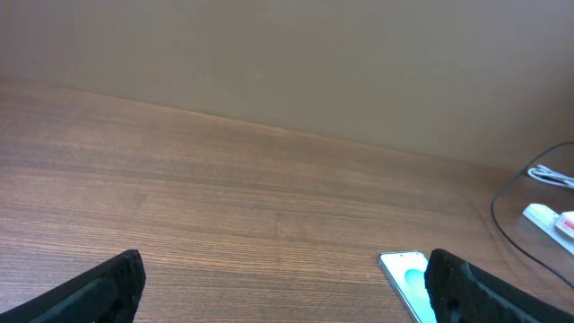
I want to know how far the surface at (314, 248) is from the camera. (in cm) 34.8 centimetres
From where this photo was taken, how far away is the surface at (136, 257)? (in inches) 3.6 inches
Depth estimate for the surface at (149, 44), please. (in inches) 20.5 inches
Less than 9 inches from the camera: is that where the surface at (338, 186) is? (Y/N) N
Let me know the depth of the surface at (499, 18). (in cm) 56.0 centimetres
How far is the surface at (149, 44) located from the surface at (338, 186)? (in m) 0.421 metres
